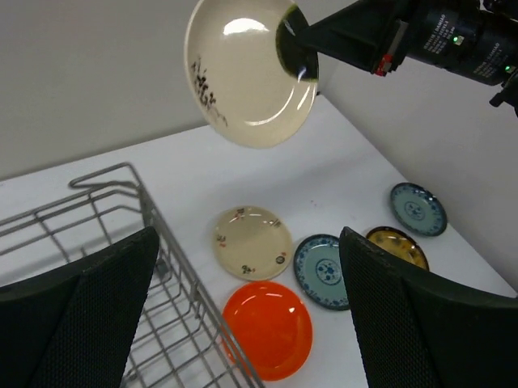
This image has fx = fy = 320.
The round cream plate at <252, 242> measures 0.152 meters across.
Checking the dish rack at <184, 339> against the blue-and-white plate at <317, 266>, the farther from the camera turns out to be the blue-and-white plate.
